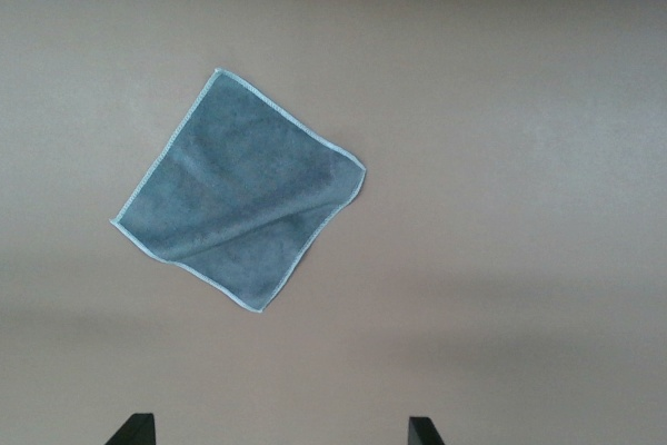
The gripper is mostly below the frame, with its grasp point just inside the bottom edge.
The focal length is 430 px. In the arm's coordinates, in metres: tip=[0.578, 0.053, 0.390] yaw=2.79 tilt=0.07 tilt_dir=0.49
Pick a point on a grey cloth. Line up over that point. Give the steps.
Grey cloth: pixel (242, 188)
Going straight down, the gripper lands at: (316, 264)
Error right in the picture: about -0.090 m
Error up in the picture: about 0.096 m
Picture right, in the arm's axes = (cos(yaw), sin(yaw)) = (cos(2.79), sin(2.79)) = (-0.939, 0.344)
Picture up, in the arm's axes = (-sin(yaw), cos(yaw)) = (-0.344, -0.939)
Move = error right * picture right + error up * picture up = -0.090 * (-0.939, 0.344) + 0.096 * (-0.344, -0.939) = (0.051, -0.121) m
Target = tip + move = (0.578, 0.053) + (0.051, -0.121) = (0.629, -0.068) m
Length of the move = sqrt(0.051^2 + (-0.121)^2) = 0.131 m
Lined up before moving (within 0.02 m)? 0.131 >= 0.02, so no
